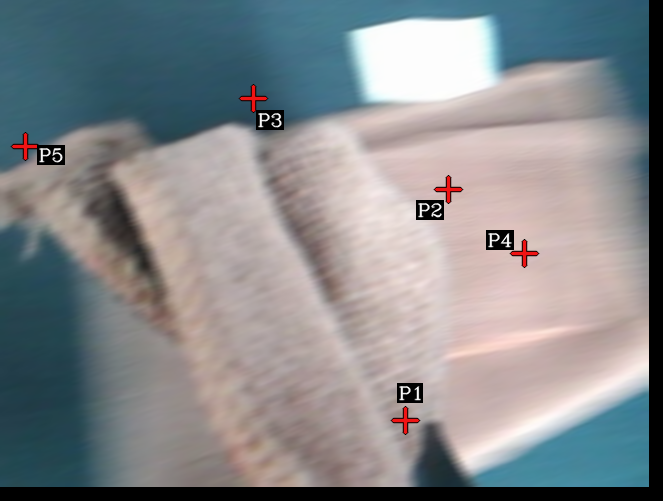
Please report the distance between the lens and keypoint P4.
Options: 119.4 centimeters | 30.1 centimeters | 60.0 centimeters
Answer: 30.1 centimeters
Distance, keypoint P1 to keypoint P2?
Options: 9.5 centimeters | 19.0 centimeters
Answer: 19.0 centimeters
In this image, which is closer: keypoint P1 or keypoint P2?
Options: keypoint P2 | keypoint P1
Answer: keypoint P1
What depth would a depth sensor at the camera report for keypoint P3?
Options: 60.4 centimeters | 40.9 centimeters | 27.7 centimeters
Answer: 27.7 centimeters
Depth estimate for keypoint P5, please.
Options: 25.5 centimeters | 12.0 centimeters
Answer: 25.5 centimeters
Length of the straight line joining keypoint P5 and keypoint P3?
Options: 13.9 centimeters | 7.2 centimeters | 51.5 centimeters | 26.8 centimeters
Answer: 7.2 centimeters
